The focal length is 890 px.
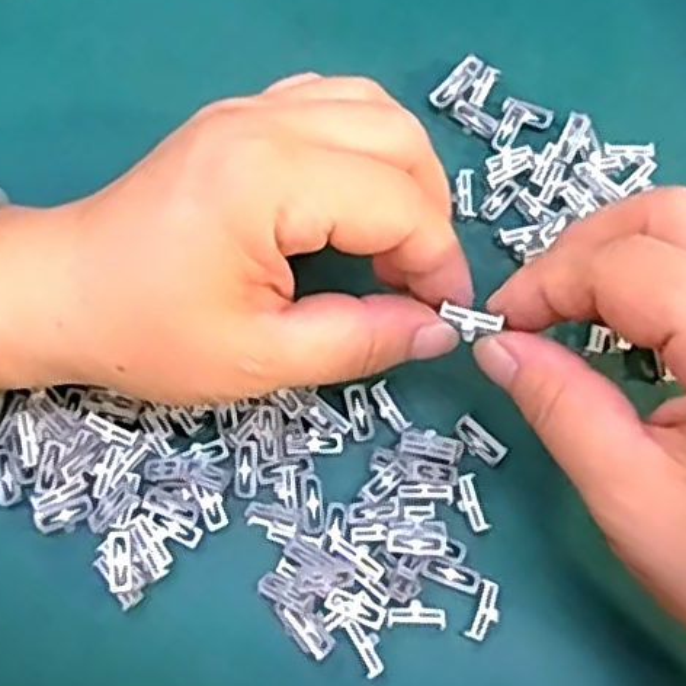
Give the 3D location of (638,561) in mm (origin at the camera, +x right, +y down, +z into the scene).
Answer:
(63, 47, 198)

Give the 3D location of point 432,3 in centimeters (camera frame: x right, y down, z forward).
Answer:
(3.2, -12.2, 31.7)

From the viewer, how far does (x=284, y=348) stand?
214 mm

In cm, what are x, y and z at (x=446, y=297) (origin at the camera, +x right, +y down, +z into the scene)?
(2.6, -1.2, 23.1)

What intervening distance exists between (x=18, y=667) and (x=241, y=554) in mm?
69

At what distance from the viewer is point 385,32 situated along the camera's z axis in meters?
0.313

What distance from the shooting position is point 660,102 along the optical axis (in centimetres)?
30.9

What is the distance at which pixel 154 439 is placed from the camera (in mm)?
262

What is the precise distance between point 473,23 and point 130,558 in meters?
0.215

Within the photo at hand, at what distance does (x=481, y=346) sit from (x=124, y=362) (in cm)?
8.9

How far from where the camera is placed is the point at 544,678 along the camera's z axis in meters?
0.259

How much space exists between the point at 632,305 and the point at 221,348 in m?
0.093

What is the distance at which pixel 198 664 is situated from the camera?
0.252 m

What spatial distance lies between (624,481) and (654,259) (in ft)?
0.159

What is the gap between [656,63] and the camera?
315 mm

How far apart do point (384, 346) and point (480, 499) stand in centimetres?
6.8

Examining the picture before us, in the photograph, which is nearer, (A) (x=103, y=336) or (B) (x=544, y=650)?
(A) (x=103, y=336)

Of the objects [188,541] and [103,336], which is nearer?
[103,336]

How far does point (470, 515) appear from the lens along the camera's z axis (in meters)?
0.262

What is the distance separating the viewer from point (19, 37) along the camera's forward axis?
0.302 metres
